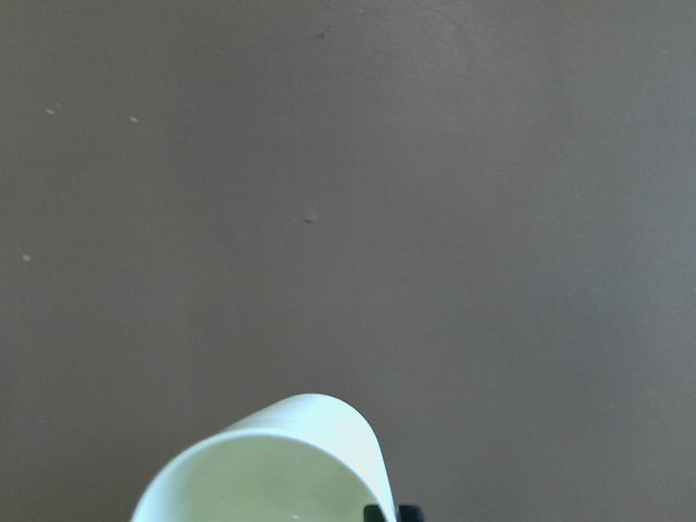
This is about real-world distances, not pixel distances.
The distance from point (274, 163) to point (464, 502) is 0.18m.
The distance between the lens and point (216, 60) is 0.26m.
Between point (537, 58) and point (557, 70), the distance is 0.01m.
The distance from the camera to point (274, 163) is 0.25m.
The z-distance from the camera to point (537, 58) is 0.25m.
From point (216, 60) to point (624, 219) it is 0.22m.
